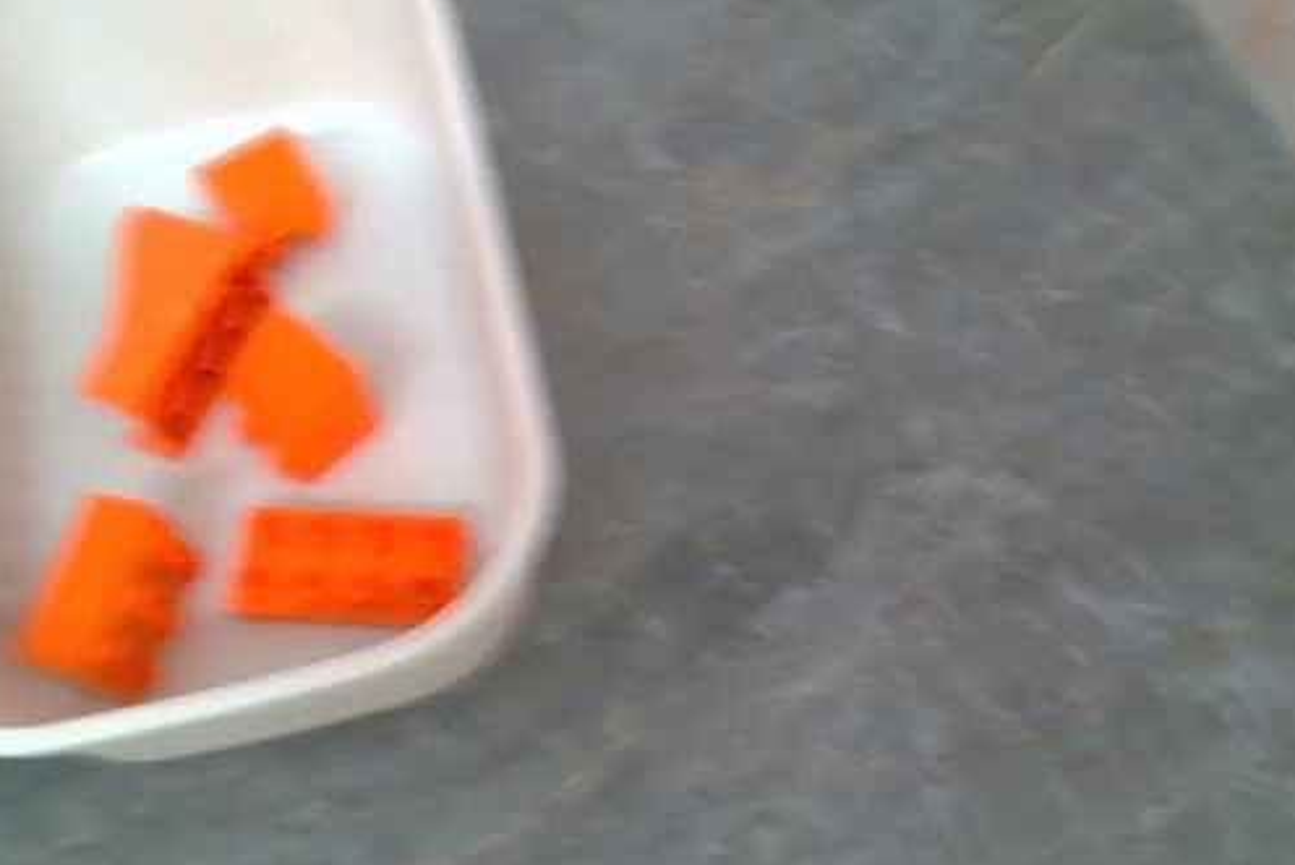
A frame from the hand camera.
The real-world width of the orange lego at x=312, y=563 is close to 3 cm.
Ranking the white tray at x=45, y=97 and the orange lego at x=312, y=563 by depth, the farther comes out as the white tray.
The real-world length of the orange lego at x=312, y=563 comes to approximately 6 cm.
